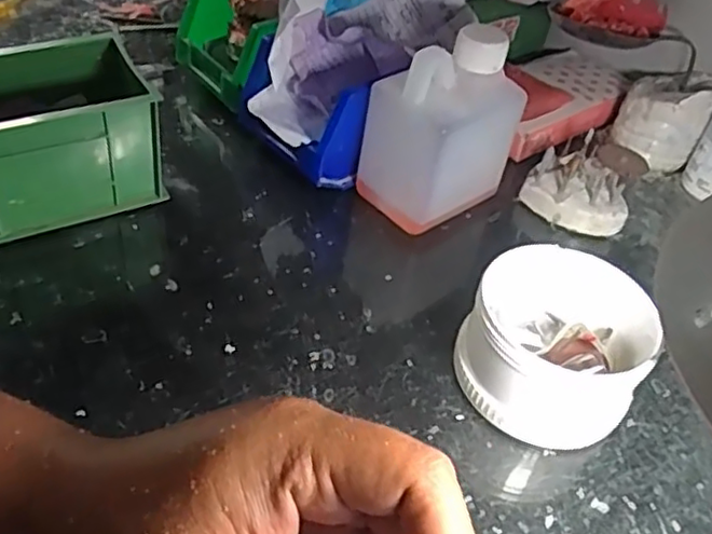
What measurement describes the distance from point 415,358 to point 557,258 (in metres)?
0.100

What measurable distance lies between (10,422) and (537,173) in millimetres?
399

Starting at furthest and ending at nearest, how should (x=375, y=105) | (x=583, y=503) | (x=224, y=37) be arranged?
(x=224, y=37), (x=375, y=105), (x=583, y=503)

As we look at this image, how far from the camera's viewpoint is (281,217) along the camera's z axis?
1.591ft

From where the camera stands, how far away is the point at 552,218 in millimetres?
508

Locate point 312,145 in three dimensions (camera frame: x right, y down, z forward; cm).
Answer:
(-3.1, -8.5, 47.5)

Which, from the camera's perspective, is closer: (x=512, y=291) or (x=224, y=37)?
(x=512, y=291)

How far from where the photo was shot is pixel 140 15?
675 mm

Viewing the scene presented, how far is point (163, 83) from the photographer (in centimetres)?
60.0

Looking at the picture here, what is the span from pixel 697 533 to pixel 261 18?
17.37 inches

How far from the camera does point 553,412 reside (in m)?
0.367

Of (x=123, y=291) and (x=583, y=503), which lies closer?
(x=583, y=503)

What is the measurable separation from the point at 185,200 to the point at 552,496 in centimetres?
30.2

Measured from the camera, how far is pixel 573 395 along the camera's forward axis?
35.7 cm

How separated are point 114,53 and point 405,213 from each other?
0.233m

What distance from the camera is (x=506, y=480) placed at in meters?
0.364

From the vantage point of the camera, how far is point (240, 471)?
0.208 metres

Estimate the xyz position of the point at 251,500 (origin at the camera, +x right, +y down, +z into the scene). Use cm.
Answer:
(-3.1, 6.9, 20.7)

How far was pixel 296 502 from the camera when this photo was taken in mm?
209

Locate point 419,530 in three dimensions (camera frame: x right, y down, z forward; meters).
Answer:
(0.017, 0.073, 0.199)

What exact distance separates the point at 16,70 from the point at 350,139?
0.236 m

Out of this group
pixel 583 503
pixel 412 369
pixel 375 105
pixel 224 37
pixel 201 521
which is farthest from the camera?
pixel 224 37

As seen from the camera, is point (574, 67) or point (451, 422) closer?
point (451, 422)
